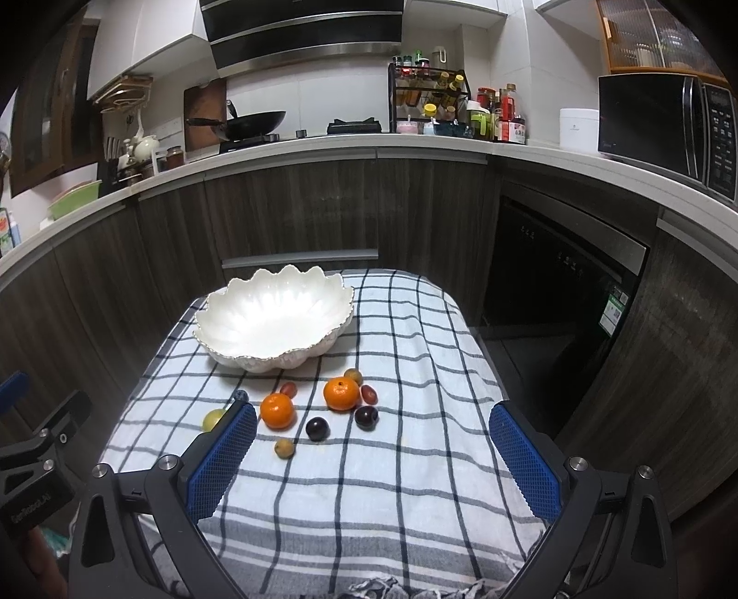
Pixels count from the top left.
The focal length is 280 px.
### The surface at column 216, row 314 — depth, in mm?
479

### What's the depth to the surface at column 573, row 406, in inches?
19.6

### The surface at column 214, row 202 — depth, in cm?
82.2

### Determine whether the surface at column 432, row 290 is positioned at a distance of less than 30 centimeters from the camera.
no

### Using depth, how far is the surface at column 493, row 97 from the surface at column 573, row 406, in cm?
116.1

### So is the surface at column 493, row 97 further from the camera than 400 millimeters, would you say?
yes

